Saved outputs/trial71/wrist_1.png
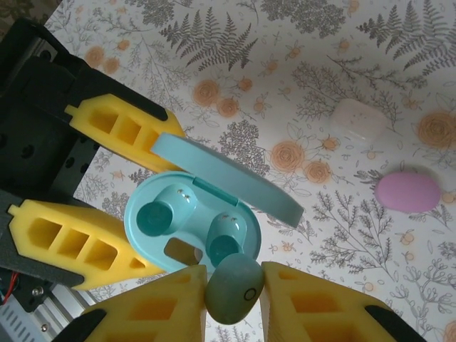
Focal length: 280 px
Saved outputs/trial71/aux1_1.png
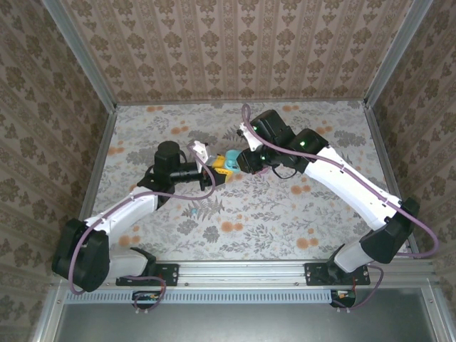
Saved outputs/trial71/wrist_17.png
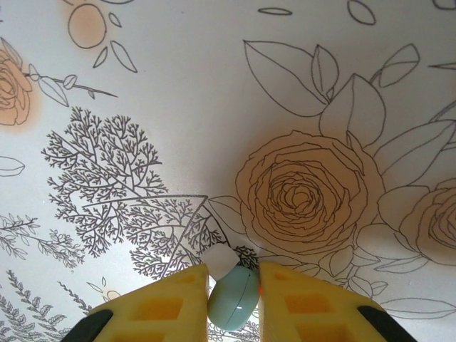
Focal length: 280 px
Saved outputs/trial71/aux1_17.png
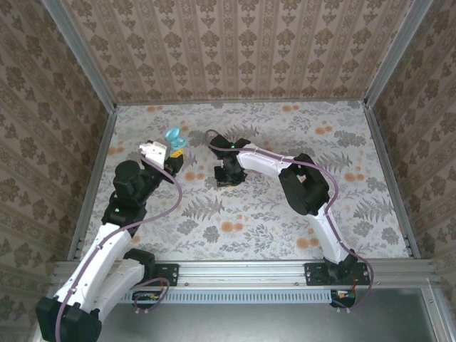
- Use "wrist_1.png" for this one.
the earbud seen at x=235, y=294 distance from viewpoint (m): 0.08
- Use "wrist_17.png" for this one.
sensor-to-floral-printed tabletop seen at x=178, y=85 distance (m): 0.08
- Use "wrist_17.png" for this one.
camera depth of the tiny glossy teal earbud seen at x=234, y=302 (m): 0.08
